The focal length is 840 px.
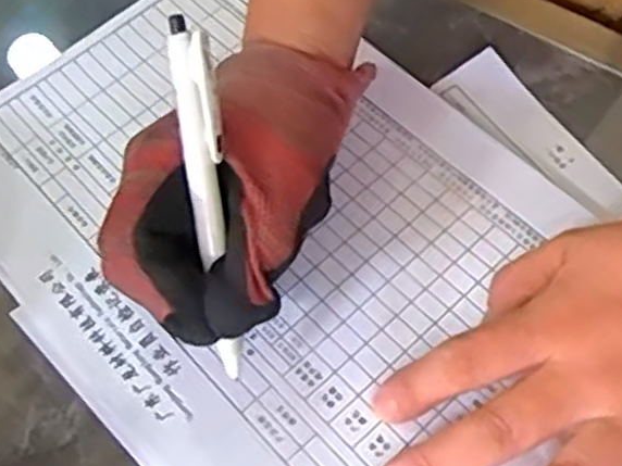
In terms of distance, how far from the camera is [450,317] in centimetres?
34.7

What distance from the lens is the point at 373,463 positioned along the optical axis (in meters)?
0.32

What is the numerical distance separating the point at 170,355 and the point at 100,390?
3.1 centimetres

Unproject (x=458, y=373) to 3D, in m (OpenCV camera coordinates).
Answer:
(0.052, 0.049, 0.300)

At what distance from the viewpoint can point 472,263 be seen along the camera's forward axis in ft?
1.18

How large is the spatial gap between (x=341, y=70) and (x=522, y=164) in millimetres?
103

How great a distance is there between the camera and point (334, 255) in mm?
363

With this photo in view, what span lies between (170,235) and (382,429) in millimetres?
112

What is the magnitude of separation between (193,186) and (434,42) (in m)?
0.18

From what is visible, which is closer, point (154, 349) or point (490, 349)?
point (490, 349)

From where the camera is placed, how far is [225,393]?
0.34m

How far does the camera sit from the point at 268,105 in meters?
0.31

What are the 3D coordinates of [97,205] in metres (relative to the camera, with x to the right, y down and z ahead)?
(-0.098, -0.012, 0.381)

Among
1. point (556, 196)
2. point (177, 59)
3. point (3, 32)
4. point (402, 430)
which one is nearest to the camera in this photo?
point (177, 59)

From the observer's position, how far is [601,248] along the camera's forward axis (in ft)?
1.04

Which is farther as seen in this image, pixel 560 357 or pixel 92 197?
pixel 92 197

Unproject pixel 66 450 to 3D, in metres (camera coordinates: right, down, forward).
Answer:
(-0.096, 0.085, 0.332)

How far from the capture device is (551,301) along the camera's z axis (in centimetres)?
30.6

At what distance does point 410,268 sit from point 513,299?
0.05m

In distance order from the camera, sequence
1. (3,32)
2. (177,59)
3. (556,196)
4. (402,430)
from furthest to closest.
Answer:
(3,32)
(556,196)
(402,430)
(177,59)

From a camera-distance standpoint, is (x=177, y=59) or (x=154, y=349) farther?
(x=154, y=349)

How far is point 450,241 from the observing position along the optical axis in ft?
1.19

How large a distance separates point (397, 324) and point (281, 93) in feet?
0.35
